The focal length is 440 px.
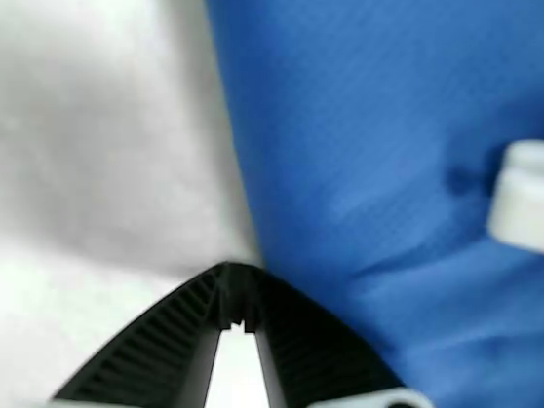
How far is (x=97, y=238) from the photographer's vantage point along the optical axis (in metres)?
0.115

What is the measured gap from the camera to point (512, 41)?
3.49 inches

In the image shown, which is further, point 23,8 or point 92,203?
point 92,203

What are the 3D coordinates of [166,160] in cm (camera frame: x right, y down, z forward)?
(-2.4, -1.0, 10.0)

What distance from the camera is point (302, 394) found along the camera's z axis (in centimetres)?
8.2

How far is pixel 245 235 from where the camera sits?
11.6 cm

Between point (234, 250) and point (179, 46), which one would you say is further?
point (234, 250)

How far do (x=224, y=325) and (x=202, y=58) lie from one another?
0.220 feet

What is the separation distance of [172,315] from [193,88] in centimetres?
5.2

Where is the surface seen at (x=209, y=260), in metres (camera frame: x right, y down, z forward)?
(-0.017, 0.016, 0.122)

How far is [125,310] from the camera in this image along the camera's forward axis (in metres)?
0.135

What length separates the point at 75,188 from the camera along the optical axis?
10.5 cm

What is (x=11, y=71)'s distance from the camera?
0.086 m

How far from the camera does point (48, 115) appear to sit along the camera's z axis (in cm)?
9.2

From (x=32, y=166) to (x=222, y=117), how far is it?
46 millimetres

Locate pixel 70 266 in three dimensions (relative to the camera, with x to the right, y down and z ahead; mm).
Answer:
(-56, 17, 122)

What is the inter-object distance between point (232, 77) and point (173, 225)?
4.4 centimetres

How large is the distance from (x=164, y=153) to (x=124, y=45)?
24 mm

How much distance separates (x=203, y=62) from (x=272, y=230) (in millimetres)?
44

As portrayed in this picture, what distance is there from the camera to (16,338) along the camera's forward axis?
144mm

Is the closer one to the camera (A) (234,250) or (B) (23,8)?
(B) (23,8)
